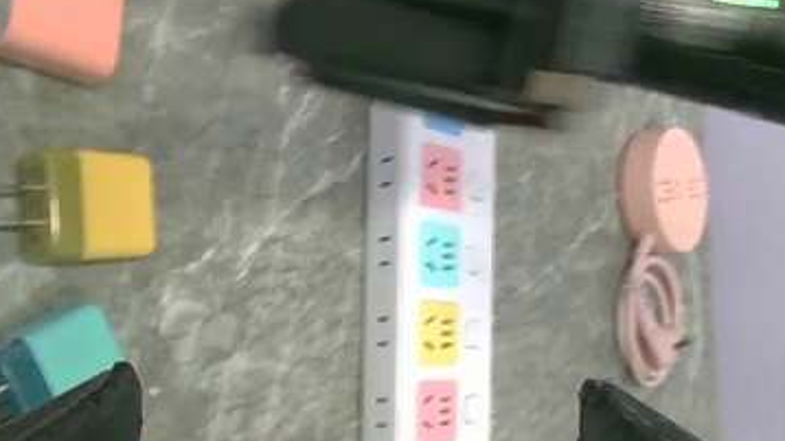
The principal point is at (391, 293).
### Please provide the camera-relative position of the yellow plug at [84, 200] as an (x, y, z) triple in mm, using the convention x right, y down, z forward.
(-114, -34, 317)

### With the camera at the origin and axes x right, y down, z forward, what are the coordinates of the yellow outlet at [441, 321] in mm?
(27, 15, 461)

